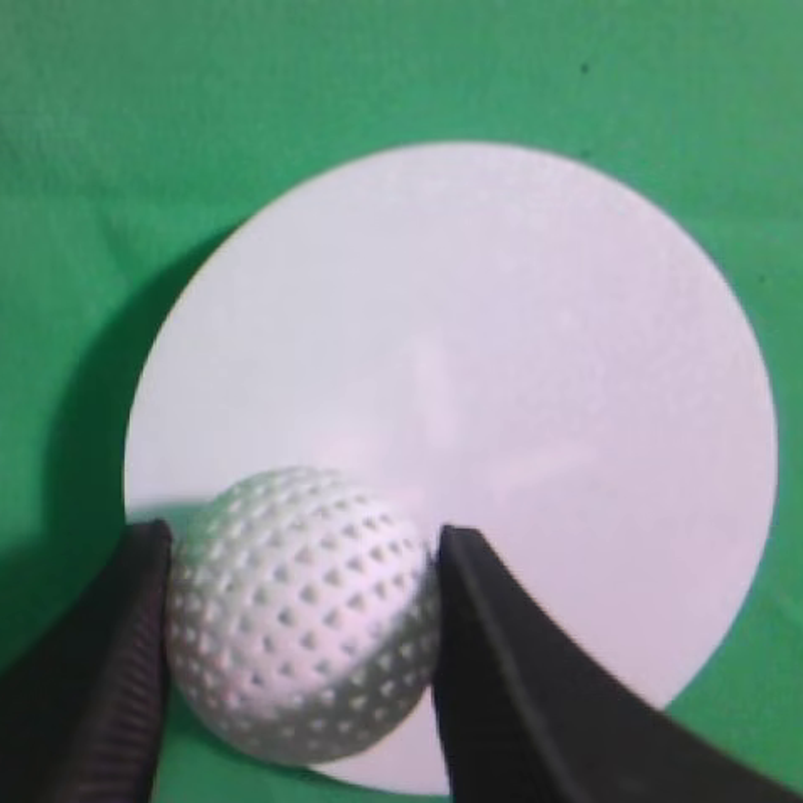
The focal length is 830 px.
Prompt: need distance the ball near (303, 632) to the round white plate near (472, 327)
Response: Roughly 2.9 inches.

Prompt: Determine whether the ball near (303, 632) is wider than 2 inches.
Response: Nope.

Prompt: Find the distance between the round white plate near (472, 327) and the camera.
Response: Roughly 5.9 inches.

